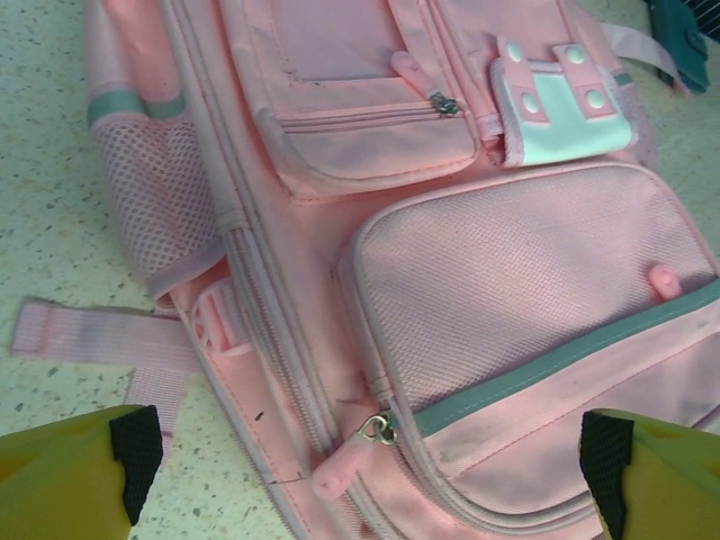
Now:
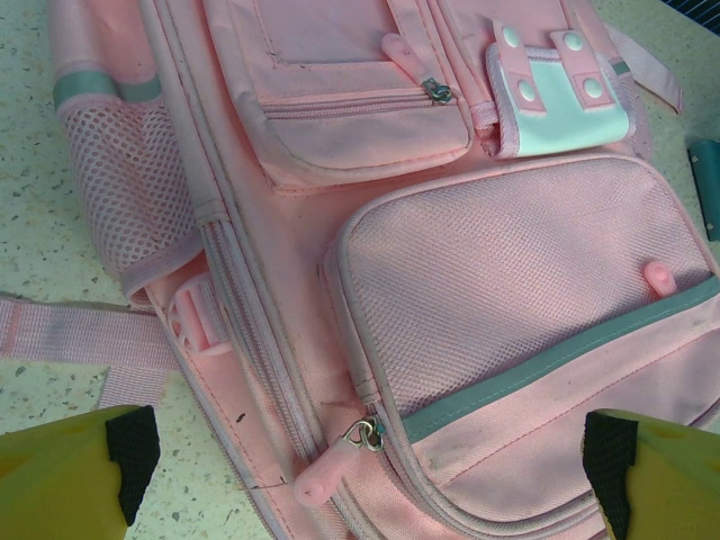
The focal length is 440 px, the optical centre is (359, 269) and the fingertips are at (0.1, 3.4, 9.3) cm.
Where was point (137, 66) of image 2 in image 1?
[163, 86]
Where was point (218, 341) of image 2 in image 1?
[239, 342]
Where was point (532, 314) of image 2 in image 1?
[538, 316]
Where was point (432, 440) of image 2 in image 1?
[443, 435]
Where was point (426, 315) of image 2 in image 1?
[436, 316]
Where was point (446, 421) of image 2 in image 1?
[455, 417]
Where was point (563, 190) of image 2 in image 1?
[567, 197]
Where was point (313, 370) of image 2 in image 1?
[329, 369]
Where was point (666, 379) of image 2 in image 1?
[671, 380]
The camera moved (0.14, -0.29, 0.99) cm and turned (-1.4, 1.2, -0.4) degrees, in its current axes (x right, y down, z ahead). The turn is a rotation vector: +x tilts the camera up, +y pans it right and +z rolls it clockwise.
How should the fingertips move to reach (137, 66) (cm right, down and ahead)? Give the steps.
Match in image 1: (163, 86)
Lens distortion: small
Corrected for the turn = (163, 86) rotated by (1.4, -1.2, 0.4) degrees = (151, 70)
Disparity in x = 151 - 137 = 14 px
Pixels from centre = 151 - 359 = -208 px
Depth = (focal length · move right - pixels from centre · move ahead) / disparity = (440 · 0.14 - (-208) · 0.99) / 14 = (61.6 - (-205.92)) / 14 = 267.52 / 14 = 19.1 cm
Right of the camera ≈ -9.8 cm
Down from the camera ≈ -8.9 cm
From the fingertips = (right, down, depth) - fingertips = (-9.8, -8.9, 19.1) - (0.1, 3.4, 9.3) = (-9.9, -12.3, 9.8) cm
Between the fingers? no
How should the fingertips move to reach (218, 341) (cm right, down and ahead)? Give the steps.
Match in image 1: (239, 342)
Lens distortion: small
Corrected for the turn = (239, 342) rotated by (1.4, -1.2, 0.4) degrees = (229, 331)
Disparity in x = 229 - 218 = 11 px
Pixels from centre = 229 - 359 = -130 px
Depth = (focal length · move right - pixels from centre · move ahead) / disparity = (440 · 0.14 - (-130) · 0.99) / 11 = (61.6 - (-128.7)) / 11 = 190.3 / 11 = 17.3 cm
Right of the camera = (x - centre x) · depth / focal length = (218 - 359) · 17.3 / 440 = -5.5 cm
Down from the camera = (y - centre y) · depth / focal length = (341 - 269) · 17.3 / 440 = 2.8 cm
From the fingertips = (right, down, depth) - fingertips = (-5.5, 2.8, 17.3) - (0.1, 3.4, 9.3) = (-5.6, -0.6, 8.0) cm
Between the fingers? no
